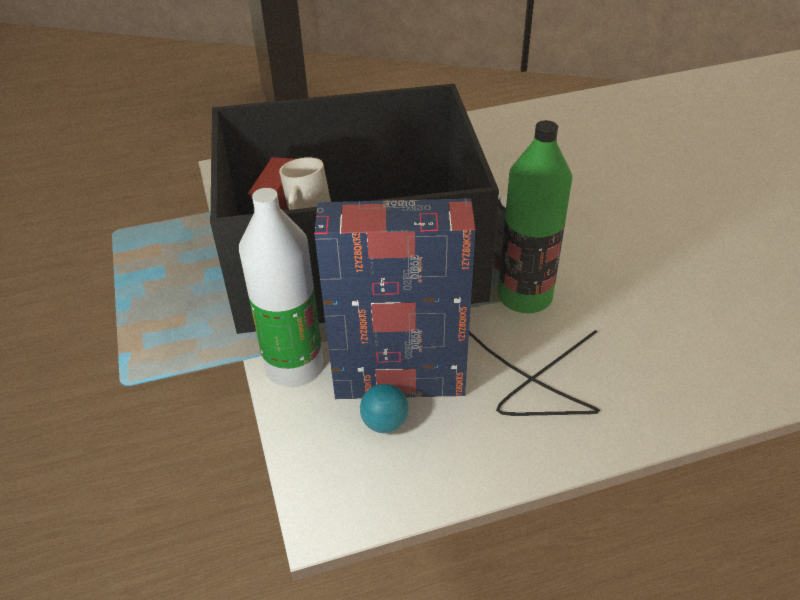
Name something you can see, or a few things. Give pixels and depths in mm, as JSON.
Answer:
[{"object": "ball", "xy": [384, 408], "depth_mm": 1044}]

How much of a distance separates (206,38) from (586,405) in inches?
123.54

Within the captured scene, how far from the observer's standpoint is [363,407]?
3.471 ft

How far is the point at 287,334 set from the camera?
107.0cm

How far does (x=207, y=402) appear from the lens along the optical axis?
7.147ft

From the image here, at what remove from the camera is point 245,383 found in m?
2.224

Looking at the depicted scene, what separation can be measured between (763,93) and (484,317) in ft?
3.034

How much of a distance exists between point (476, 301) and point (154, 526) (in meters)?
1.110

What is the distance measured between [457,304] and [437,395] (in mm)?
183

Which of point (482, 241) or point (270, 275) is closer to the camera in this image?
point (270, 275)

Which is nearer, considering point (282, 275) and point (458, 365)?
point (282, 275)

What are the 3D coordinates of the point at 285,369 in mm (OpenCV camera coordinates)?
(-162, 98, 1120)

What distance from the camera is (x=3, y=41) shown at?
3742 millimetres

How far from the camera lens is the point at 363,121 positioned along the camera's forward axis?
1334mm

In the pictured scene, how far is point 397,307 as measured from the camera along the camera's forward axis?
100.3cm

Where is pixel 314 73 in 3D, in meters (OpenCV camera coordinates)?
(-0.374, -0.991, 3.468)

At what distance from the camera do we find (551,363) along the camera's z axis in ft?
3.823
